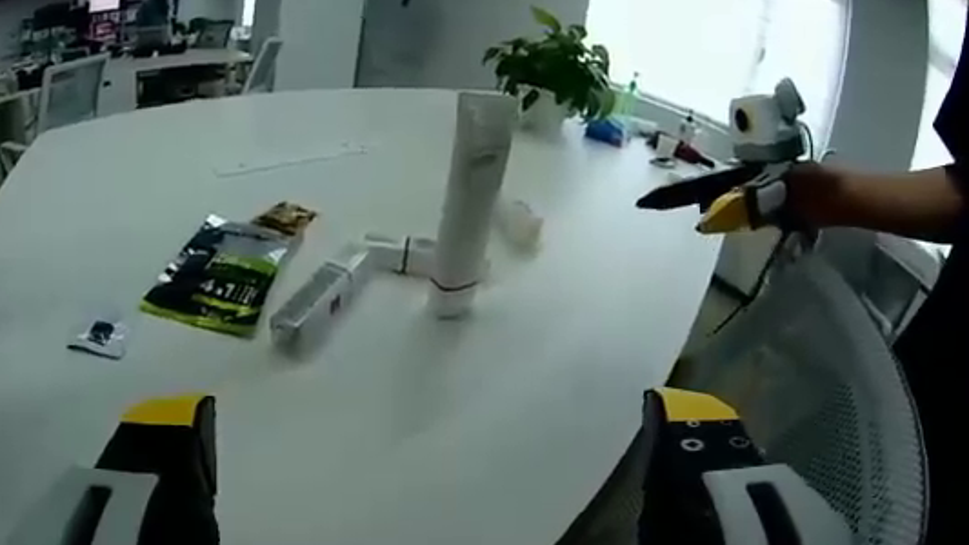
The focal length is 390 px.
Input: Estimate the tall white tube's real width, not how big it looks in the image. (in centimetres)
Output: Approx. 3.5 cm
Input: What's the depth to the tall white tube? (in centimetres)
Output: Approx. 25.0 cm
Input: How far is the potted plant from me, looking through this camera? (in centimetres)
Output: Approx. 96.6 cm
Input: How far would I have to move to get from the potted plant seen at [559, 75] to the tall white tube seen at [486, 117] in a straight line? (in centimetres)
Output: Approx. 85.1 cm
